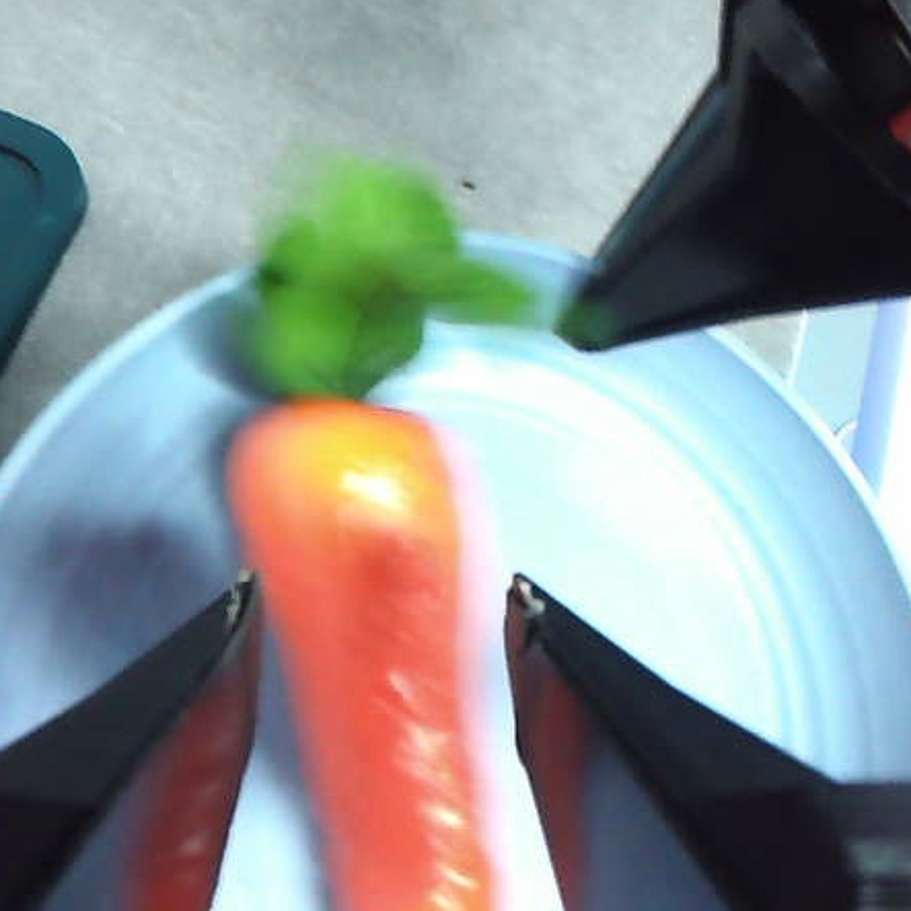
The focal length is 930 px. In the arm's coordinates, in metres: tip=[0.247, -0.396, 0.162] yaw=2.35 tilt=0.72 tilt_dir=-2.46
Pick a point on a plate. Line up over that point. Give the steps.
Plate: pixel (654, 480)
Where the gripper would land: (365, 649)
Offset right in the picture ≈ 0.089 m
Offset up in the picture ≈ 0.056 m
Picture right, in the arm's axes = (cos(yaw), sin(yaw)) = (cos(2.35), sin(2.35)) = (-0.703, 0.711)
Picture up, in the arm's axes = (-sin(yaw), cos(yaw)) = (-0.711, -0.703)
Move = offset right × picture right + offset up × picture up = 0.089 × (-0.703, 0.711) + 0.056 × (-0.711, -0.703) = (-0.102, 0.024) m
New position = tip + move = (0.247, -0.396) + (-0.102, 0.024) = (0.145, -0.372) m
Length of the move = √((-0.102)² + 0.024²) = 0.105 m
Lined up to begin with (within 0.02 m)? 0.105 ≥ 0.02, so no
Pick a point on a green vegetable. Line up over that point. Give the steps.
Green vegetable: pixel (362, 258)
Where the gripper would land: (365, 649)
Offset right in the picture ≈ 0.000 m
Offset up in the picture ≈ 0.086 m
Picture right, in the arm's axes = (cos(yaw), sin(yaw)) = (cos(2.35), sin(2.35)) = (-0.703, 0.711)
Picture up, in the arm's axes = (-sin(yaw), cos(yaw)) = (-0.711, -0.703)
Move = offset right × picture right + offset up × picture up = 0.000 × (-0.703, 0.711) + 0.086 × (-0.711, -0.703) = (-0.061, -0.060) m
New position = tip + move = (0.247, -0.396) + (-0.061, -0.060) = (0.186, -0.456) m
Length of the move = √((-0.061)² + (-0.060)²) = 0.086 m
Lined up to begin with (within 0.02 m)? 0.086 ≥ 0.02, so no
